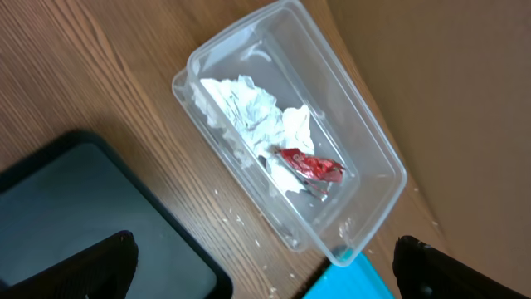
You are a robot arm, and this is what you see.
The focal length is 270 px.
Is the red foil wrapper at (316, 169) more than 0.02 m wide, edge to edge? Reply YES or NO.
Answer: YES
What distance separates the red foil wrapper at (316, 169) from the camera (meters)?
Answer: 0.412 m
